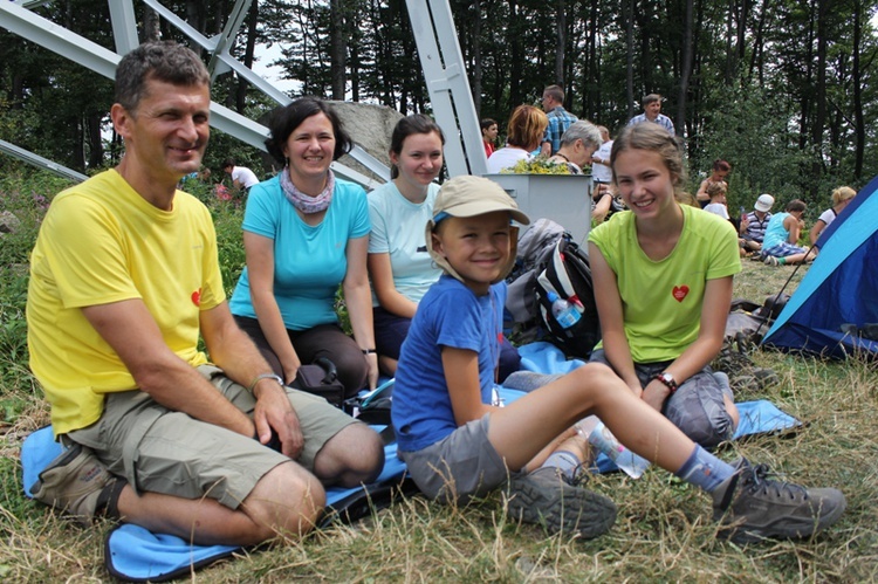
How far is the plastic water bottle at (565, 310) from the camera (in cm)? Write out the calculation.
Edge pixels: (551, 309), (584, 309)
Physical size ~ 19.9 cm
Size in the image = 584 - 551 = 33 px
Focal length ~ 690 px
Distance from the camera = focal length * physical size / size in the image = 690 * 19.9 / 33 = 416.1 cm
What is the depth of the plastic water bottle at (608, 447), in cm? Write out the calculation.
Edge pixels: (580, 420), (643, 474)
Physical size ~ 30.1 cm
Size in the image = sqrt((643 - 580)**2 + (474 - 420)**2) = 83 px
Distance from the camera = focal length * physical size / size in the image = 690 * 30.1 / 83 = 250.2 cm
